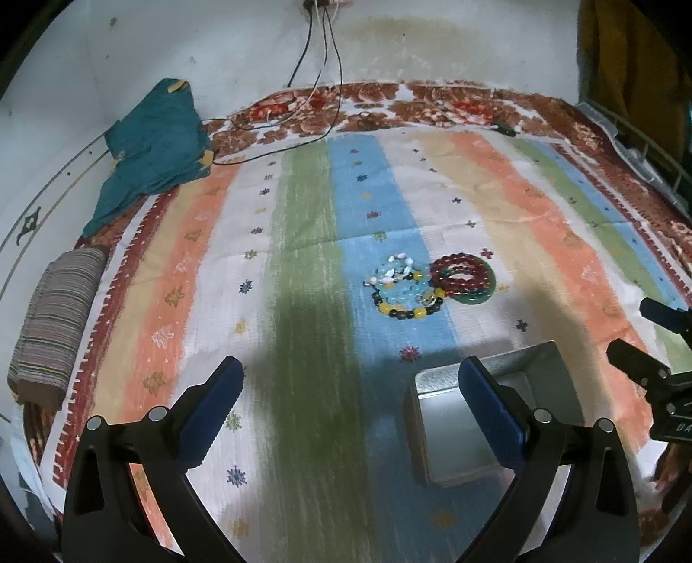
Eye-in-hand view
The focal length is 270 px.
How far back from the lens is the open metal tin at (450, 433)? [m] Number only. 0.207
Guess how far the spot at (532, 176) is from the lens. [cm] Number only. 46.0
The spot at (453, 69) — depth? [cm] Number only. 69.1
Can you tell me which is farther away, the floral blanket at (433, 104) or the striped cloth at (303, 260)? floral blanket
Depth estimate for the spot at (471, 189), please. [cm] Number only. 42.3
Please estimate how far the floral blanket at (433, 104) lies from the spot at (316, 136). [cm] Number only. 40.8
